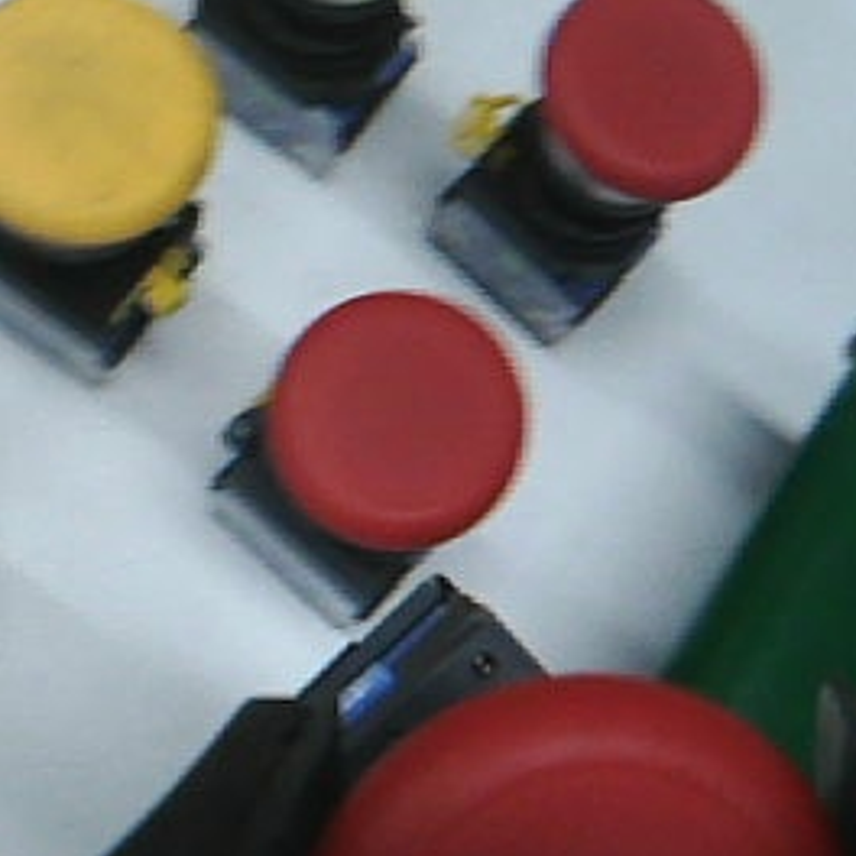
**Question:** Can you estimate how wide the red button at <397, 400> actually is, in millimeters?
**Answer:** That'd be about 36 millimeters.

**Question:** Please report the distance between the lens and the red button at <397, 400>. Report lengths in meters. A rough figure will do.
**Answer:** It's roughly 0.23 meters from the lens.

